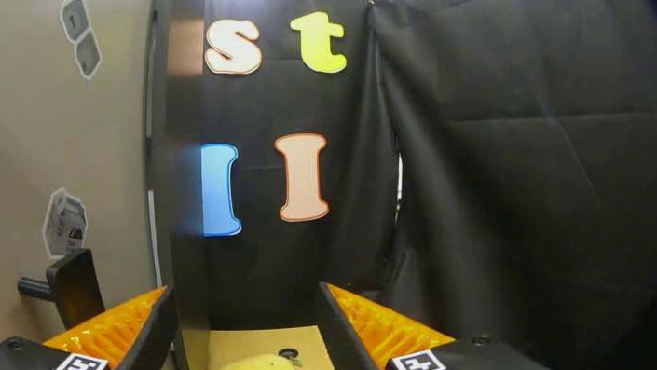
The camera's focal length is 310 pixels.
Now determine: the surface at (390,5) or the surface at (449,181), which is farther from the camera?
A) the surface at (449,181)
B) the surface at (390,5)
B

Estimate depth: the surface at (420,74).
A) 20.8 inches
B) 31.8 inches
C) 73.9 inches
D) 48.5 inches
B

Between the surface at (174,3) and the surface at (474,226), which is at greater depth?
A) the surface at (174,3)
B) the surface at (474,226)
B

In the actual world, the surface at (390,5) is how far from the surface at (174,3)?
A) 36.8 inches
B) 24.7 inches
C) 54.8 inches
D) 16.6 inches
A

